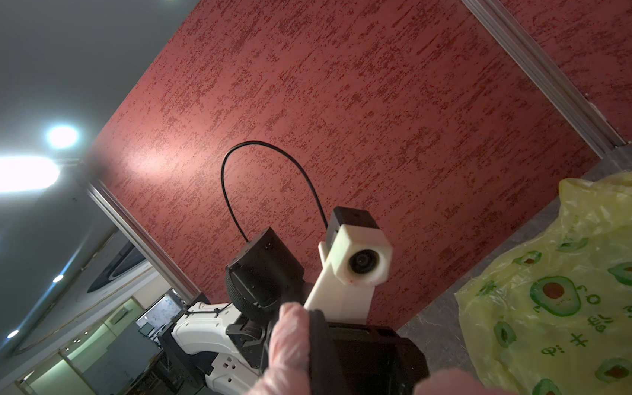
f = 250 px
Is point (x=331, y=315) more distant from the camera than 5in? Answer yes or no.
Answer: Yes
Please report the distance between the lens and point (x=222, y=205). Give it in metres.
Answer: I'd estimate 0.695m.
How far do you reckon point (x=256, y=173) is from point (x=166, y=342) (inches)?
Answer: My estimate is 15.8in.
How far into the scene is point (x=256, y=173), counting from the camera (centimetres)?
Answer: 67.4cm from the camera.
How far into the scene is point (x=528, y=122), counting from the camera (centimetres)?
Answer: That's 62.1cm.
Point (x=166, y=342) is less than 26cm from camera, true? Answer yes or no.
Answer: No
